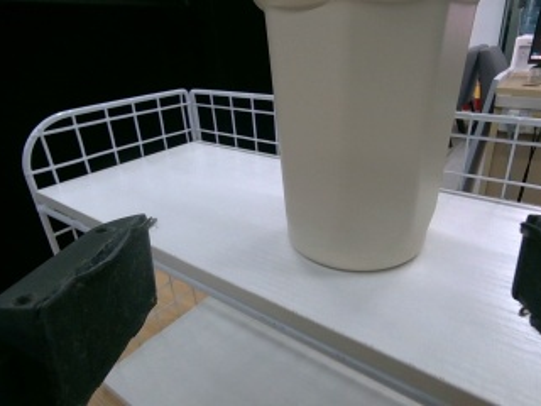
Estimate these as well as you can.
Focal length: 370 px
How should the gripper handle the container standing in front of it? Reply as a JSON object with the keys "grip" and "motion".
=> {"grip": "close gently on both sides of the body", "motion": "lift straight up and keep it upright"}
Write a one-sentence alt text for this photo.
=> A cream container stands on a white rack between the dark jaws of a gripper.
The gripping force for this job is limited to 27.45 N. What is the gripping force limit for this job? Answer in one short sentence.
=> The gripping force limit is 27.45 N.
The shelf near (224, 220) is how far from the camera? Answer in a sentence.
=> It's roughly 0.216m from the lens.
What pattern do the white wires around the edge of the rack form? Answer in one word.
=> Grid
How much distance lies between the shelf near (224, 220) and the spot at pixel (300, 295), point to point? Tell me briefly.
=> Straight line: 0.081m.
